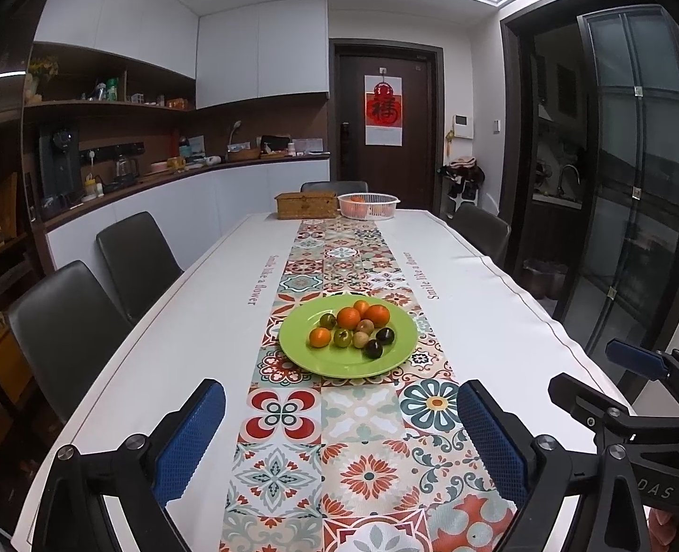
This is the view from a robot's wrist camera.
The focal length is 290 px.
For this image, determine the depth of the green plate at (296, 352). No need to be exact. 410 millimeters.
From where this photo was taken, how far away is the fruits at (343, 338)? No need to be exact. 425 millimeters.
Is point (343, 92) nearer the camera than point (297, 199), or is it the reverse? Point (297, 199).
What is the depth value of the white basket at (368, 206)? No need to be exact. 1139 millimeters.
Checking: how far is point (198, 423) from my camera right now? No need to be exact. 84 millimeters.
